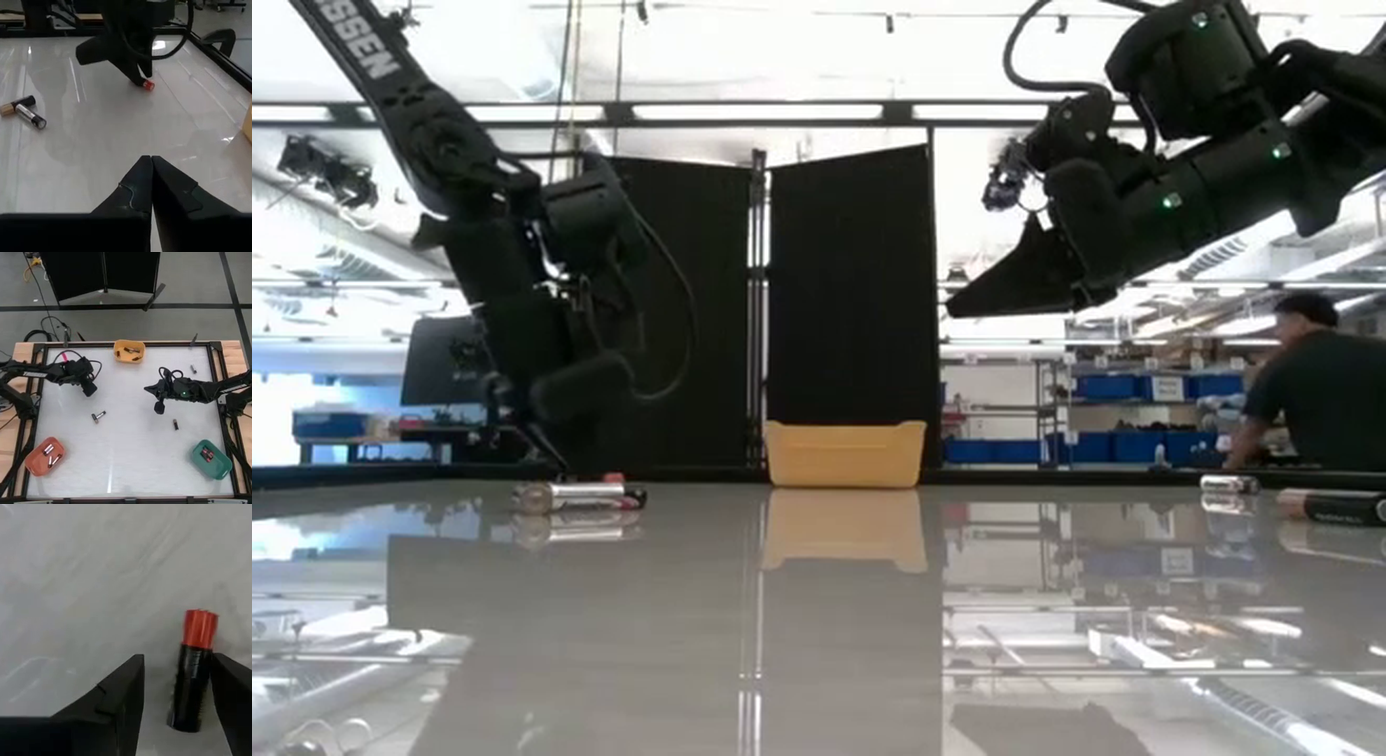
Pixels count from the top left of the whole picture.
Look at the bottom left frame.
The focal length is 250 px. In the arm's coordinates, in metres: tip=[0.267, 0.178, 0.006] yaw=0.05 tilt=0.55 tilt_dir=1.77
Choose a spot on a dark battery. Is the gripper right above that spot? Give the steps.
Dark battery: at (193, 673)
Going straight down, the gripper lands at: (175, 665)
Gap right in the image ≈ 0.008 m
Gap up in the image ≈ -0.003 m
Image right, in the arm's axes = (cos(yaw), sin(yaw)) = (cos(0.05), sin(0.05)) = (0.999, 0.050)
Image up, in the arm's axes = (-sin(yaw), cos(yaw)) = (-0.050, 0.999)
Move = gap right × image right + gap up × image up = 0.008 × (0.999, 0.050) + (-0.003) × (-0.050, 0.999) = (0.008, -0.003) m
New position = tip + move = (0.267, 0.178) + (0.008, -0.003) = (0.275, 0.175) m
Distance to move = √(0.008² + (-0.003)²) = 0.009 m
Lined up (within 0.02 m)? 0.009 < 0.02, so yes
